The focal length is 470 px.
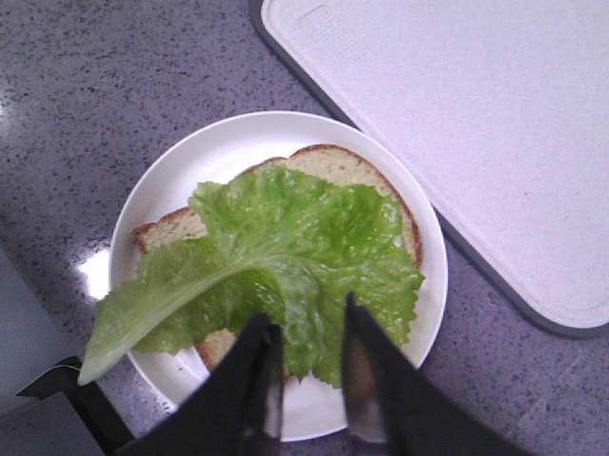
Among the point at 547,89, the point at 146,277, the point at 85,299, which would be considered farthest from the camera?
the point at 547,89

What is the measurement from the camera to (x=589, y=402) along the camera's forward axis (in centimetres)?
26.0

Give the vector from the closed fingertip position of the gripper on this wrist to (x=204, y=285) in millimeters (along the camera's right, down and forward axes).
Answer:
(-50, 1, 108)

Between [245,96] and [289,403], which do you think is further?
[245,96]

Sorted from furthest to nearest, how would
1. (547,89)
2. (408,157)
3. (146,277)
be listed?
1. (547,89)
2. (408,157)
3. (146,277)

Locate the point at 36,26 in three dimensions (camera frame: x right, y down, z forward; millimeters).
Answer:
(-178, -129, 318)

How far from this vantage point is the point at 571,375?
10.41 inches

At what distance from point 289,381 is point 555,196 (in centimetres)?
19.7

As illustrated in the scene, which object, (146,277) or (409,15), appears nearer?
(146,277)

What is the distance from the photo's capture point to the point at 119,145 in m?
0.294

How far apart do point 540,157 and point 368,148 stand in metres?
0.114

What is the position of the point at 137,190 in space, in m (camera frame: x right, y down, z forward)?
(-0.091, -0.015, 0.262)

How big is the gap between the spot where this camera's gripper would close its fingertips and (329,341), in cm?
10.1

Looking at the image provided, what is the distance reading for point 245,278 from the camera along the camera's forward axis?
0.769 ft

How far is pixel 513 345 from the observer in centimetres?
26.8

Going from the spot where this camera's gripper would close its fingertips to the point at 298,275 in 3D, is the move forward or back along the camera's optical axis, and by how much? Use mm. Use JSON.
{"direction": "forward", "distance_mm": 106}

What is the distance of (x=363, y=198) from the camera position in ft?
0.820

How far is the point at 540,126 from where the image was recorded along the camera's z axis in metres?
0.309

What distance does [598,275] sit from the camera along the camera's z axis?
27.7cm

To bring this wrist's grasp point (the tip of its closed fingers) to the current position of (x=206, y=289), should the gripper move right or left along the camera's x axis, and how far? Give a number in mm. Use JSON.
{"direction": "left", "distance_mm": 49}

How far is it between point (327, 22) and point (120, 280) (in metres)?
0.218

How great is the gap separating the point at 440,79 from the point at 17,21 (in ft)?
0.944

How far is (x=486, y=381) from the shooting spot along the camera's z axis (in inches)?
10.26

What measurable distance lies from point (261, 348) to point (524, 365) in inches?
8.85

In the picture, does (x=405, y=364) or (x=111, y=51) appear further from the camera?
(x=111, y=51)

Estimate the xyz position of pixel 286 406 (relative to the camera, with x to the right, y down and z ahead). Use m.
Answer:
(-0.008, 0.097, 0.242)

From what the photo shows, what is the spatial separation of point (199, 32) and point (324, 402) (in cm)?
25.1
